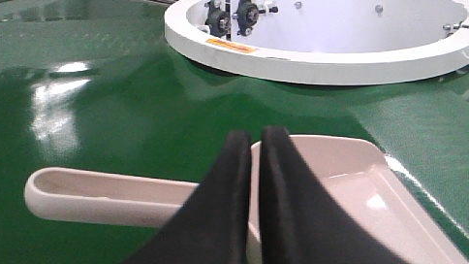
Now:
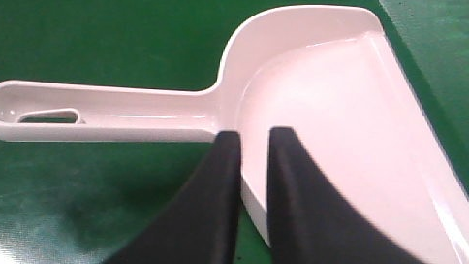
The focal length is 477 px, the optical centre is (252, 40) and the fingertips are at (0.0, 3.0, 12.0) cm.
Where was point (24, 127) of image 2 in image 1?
[63, 199]
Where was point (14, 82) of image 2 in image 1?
[56, 171]
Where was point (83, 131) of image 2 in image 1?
[114, 207]
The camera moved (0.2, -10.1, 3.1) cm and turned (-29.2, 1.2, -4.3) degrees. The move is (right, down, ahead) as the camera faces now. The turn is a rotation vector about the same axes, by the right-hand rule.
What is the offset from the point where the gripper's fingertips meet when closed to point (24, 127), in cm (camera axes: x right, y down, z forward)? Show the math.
Same point in image 1: (63, 199)
Lens distortion: small
Without the rotation = (63, 199) rotated by (29.2, -1.2, 4.3) degrees = (55, -65)
Shift in y = -65 - 127 = -192 px
Pixels from centre = -65 - 40 = -105 px
Depth = (focal length * move down - pixels from centre * move ahead) / shift = (477 * (-10.1) - (-105) * 3.1) / (-192) = (-4817.7 - (-325.5)) / (-192) = -4492.2 / (-192) = 23.4 cm
Right of the camera ≈ -11.0 cm
Down from the camera ≈ 4.2 cm
Offset = (right, down, depth) - fingertips = (-11.0, 4.2, 23.4) - (0.0, 3.0, 12.0) = (-11.0, 1.2, 11.4) cm
Between the fingers? no
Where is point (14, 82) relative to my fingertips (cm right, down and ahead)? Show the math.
Same point in image 1: (56, 171)
Lens distortion: small
Without the rotation = (56, 171) rotated by (29.2, -1.2, 4.3) degrees = (44, -93)
Shift in y = -93 - 82 = -175 px
Pixels from centre = -93 - 40 = -133 px
Depth = (focal length * move down - pixels from centre * move ahead) / shift = (477 * (-10.1) - (-133) * 3.1) / (-175) = (-4817.7 - (-412.3)) / (-175) = -4405.4 / (-175) = 25.2 cm
Right of the camera ≈ -12.4 cm
Down from the camera ≈ 2.2 cm
Offset = (right, down, depth) - fingertips = (-12.4, 2.2, 25.2) - (0.0, 3.0, 12.0) = (-12.4, -0.8, 13.2) cm
Between the fingers? no
